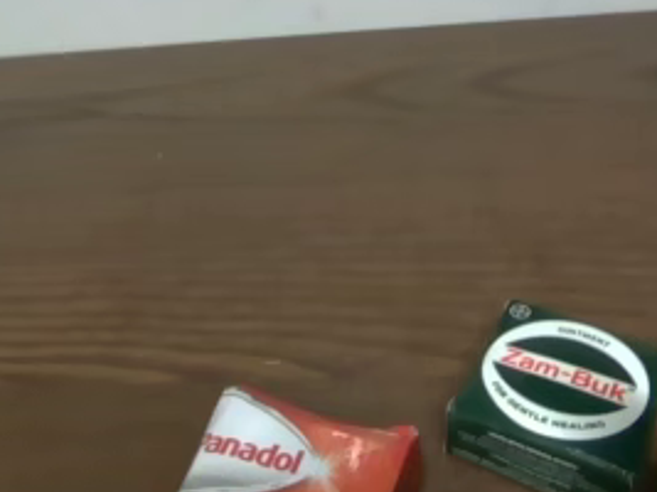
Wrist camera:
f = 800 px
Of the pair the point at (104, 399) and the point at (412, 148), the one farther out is the point at (412, 148).
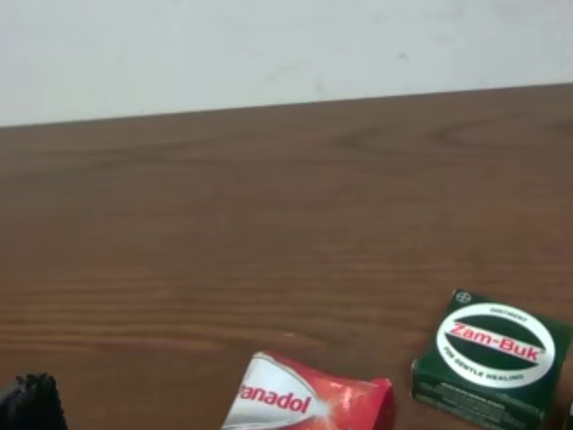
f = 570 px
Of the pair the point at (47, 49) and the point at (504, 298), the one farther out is the point at (47, 49).
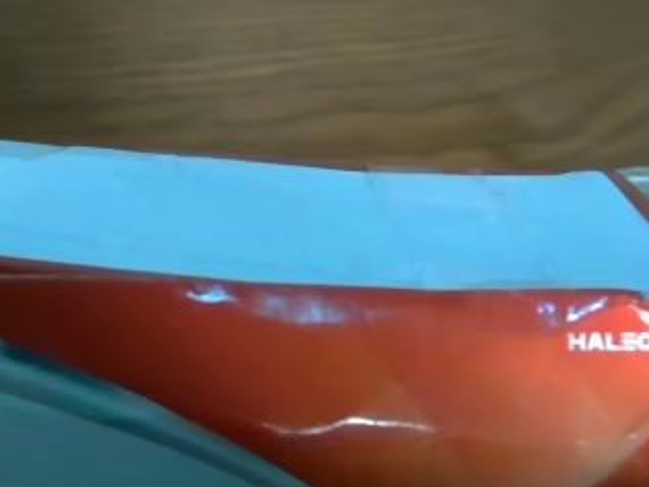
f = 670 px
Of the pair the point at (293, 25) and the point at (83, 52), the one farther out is the point at (293, 25).
